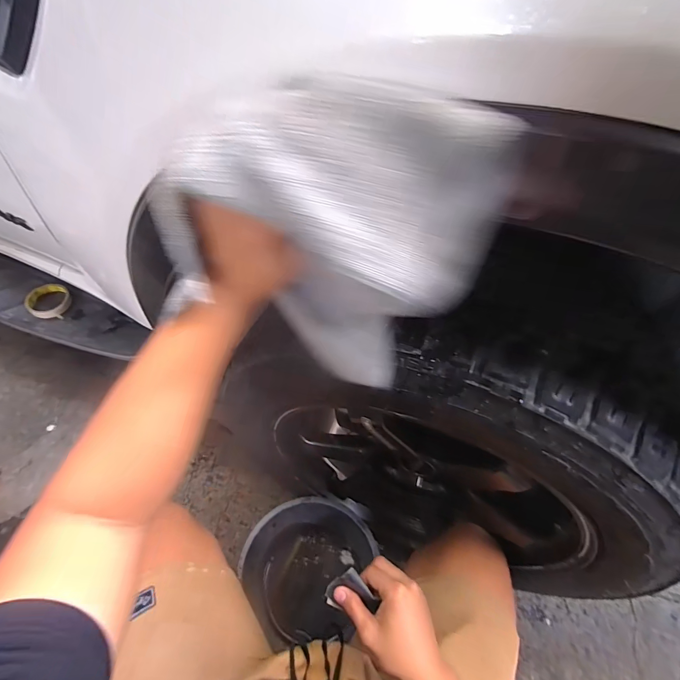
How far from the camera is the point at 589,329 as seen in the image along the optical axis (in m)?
0.388

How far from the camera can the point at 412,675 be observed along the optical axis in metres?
0.404

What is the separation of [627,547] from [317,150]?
1.857ft

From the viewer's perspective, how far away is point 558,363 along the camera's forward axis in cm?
36.0

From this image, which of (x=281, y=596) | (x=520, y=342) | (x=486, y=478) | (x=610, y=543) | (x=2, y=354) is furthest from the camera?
(x=2, y=354)

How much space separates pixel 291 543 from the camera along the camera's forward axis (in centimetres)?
87.2

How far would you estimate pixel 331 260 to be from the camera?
240 millimetres

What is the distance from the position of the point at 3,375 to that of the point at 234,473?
0.822 metres

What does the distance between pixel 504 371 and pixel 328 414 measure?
46.1 cm

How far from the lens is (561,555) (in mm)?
583

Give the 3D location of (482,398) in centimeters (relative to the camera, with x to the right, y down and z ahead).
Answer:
(14.2, 5.9, 36.7)

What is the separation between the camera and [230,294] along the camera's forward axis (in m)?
0.317

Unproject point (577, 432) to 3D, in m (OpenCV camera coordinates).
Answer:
(0.227, 0.089, 0.352)

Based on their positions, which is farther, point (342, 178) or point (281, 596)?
point (281, 596)

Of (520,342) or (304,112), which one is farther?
(520,342)

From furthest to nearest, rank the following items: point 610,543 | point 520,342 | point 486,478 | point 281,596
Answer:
1. point 281,596
2. point 486,478
3. point 610,543
4. point 520,342

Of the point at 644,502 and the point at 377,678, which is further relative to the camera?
the point at 377,678

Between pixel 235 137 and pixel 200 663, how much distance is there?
658mm

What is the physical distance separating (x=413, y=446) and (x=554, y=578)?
1.128 feet

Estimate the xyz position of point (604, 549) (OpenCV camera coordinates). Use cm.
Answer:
(35.2, 27.9, 49.1)

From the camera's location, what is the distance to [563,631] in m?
0.812

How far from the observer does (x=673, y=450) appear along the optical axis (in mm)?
367

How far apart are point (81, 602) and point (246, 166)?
30.0 cm
